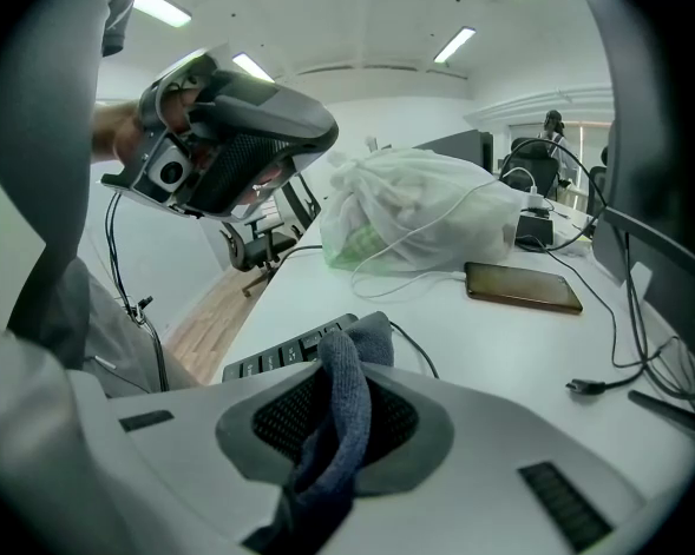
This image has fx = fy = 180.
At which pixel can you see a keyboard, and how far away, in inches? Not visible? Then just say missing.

column 284, row 354, 5.5 inches

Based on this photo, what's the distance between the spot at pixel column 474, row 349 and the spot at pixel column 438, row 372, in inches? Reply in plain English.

The distance separating the spot at pixel column 474, row 349 and the spot at pixel column 438, row 372 is roughly 1.7 inches.

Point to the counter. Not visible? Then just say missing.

column 459, row 323

